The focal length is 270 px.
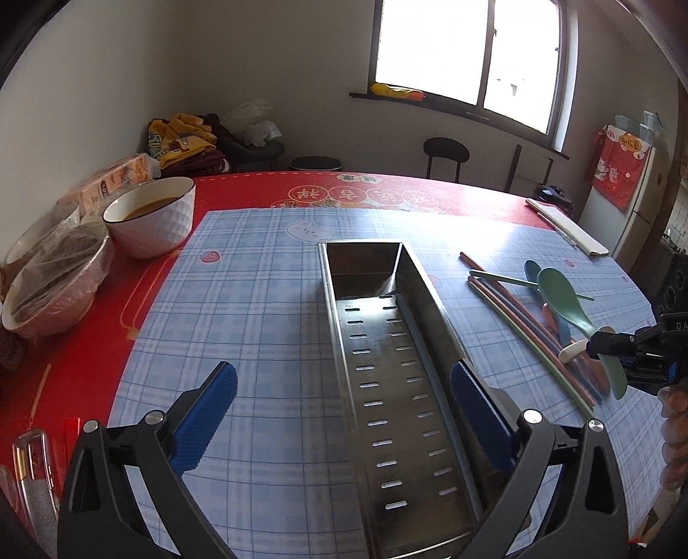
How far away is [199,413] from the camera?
0.07 m

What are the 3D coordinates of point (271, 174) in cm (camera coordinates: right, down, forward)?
(-15.6, -24.8, 54.0)

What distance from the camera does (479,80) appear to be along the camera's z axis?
1.03m

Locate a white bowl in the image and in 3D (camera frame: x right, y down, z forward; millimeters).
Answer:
(151, 219), at (-224, -78, 246)

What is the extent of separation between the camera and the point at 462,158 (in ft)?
3.70

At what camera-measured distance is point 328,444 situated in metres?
0.16

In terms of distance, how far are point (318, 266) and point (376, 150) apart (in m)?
1.11

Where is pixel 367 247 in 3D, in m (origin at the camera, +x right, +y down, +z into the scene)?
(0.027, -0.040, 0.274)

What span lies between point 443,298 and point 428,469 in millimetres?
181

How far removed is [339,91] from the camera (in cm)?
97.7

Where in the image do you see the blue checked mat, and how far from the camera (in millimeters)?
(258,323), 231 millimeters

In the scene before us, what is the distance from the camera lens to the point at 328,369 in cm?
20.2

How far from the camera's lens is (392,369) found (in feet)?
0.67

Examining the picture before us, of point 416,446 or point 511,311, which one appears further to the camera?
point 511,311

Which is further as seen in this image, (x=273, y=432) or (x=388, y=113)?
(x=388, y=113)

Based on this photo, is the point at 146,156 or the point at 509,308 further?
the point at 146,156

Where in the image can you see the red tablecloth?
(108,344)

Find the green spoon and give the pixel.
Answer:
(576,310)

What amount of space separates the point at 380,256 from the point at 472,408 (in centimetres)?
21.4

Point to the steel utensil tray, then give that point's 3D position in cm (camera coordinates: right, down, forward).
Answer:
[387, 344], at (4.0, 5.1, 22.4)

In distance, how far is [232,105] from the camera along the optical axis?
938 mm

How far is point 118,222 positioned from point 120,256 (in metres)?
0.10

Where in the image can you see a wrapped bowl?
[56,284]
